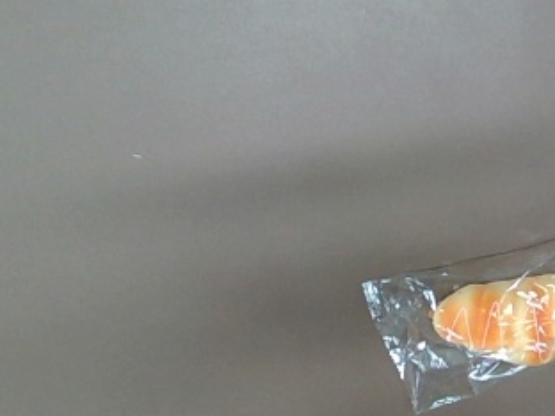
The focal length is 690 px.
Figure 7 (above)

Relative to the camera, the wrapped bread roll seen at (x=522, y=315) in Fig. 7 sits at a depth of 0.448 m.
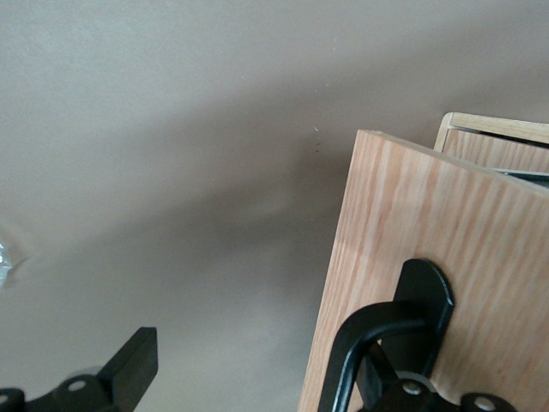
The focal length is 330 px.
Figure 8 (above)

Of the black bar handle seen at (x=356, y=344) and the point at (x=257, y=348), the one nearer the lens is the black bar handle seen at (x=356, y=344).
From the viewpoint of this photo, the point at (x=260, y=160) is 0.344 m away.
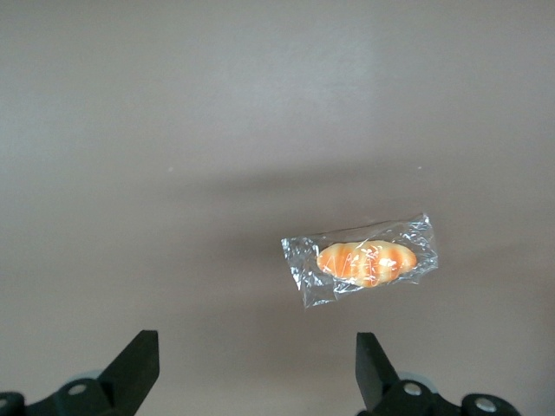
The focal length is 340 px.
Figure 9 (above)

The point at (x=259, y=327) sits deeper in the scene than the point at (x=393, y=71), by 0.096 m.
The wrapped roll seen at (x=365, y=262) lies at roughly 0.438 m from the camera.
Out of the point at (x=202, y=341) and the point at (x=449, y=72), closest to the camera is the point at (x=449, y=72).
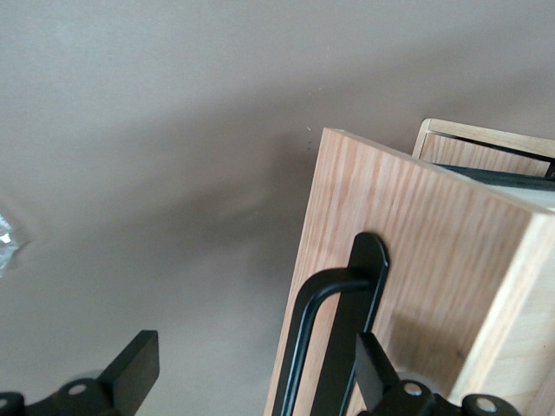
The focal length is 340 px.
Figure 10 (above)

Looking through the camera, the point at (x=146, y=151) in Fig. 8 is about 0.311 m away.
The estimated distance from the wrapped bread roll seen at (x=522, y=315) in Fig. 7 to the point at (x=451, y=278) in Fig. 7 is 0.056 m.
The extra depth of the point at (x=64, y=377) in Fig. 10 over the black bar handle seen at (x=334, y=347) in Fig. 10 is 0.210 m.
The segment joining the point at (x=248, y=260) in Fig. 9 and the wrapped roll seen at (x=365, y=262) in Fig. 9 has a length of 0.163 m.
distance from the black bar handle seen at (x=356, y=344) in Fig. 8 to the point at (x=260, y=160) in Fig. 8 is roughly 0.242 m
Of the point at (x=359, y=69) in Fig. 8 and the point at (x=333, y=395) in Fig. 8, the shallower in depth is the point at (x=333, y=395) in Fig. 8.
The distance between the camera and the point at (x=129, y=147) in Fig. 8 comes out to 0.305 m.
